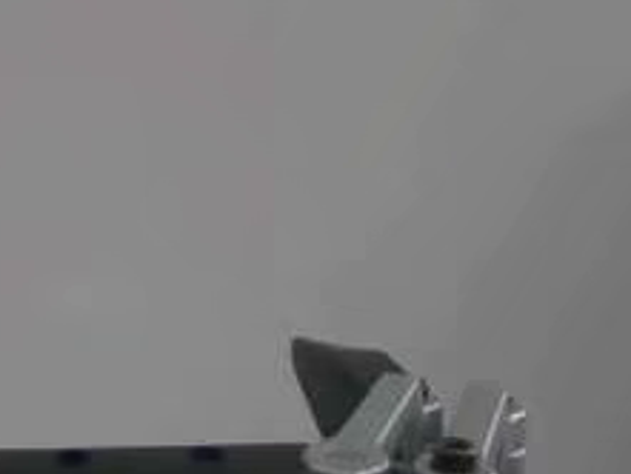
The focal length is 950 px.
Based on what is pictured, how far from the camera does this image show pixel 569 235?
0.60 meters

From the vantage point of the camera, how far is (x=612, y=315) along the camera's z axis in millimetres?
614

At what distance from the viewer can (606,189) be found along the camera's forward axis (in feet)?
1.99

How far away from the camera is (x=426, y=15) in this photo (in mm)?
562

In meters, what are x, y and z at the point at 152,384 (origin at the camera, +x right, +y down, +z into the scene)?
(-0.093, 0.084, 0.540)

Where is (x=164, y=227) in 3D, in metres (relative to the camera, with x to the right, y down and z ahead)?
(-0.086, -0.005, 0.532)

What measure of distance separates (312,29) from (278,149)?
71mm

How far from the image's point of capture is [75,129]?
51.0 centimetres

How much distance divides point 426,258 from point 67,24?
0.25 metres

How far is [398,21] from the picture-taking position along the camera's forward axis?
1.829 feet

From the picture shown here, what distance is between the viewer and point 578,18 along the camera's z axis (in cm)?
58.9

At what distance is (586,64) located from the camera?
0.59 m

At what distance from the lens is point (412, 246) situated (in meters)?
0.58

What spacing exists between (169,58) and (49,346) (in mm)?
175

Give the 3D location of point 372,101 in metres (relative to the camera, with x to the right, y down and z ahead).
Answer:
(0.030, -0.078, 0.559)

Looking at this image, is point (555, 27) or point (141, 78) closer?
point (141, 78)

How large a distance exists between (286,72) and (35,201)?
160 mm

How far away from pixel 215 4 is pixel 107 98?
3.18 inches

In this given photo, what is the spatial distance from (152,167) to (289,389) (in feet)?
0.49
